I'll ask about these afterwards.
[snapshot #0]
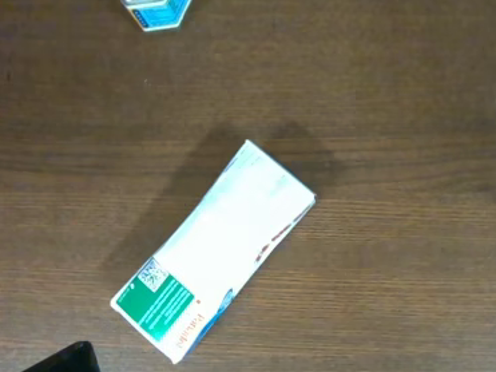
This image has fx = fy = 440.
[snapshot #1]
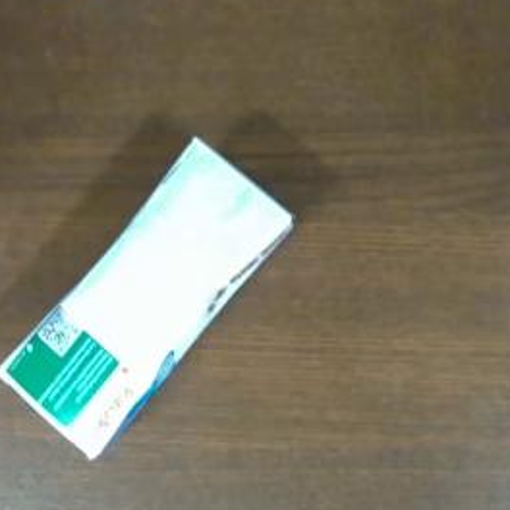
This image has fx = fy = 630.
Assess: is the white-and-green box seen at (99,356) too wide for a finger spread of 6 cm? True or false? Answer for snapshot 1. False
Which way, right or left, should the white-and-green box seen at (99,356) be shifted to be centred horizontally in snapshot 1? Right
